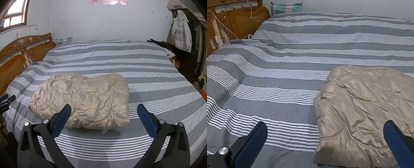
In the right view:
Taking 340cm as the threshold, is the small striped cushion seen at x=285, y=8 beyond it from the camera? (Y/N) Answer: N
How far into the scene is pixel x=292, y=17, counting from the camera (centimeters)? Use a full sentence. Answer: From the viewpoint of this photo, pixel x=292, y=17 is 125.7cm away.
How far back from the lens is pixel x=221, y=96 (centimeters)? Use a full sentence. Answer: In camera coordinates, pixel x=221, y=96 has a depth of 46.2cm.
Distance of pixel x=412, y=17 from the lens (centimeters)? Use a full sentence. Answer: Pixel x=412, y=17 sits 137.0cm from the camera.
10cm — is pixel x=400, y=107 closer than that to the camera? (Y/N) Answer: N
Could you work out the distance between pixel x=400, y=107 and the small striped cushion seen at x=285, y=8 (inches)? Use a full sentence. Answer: The estimated distance from the small striped cushion seen at x=285, y=8 to pixel x=400, y=107 is 64.7in.
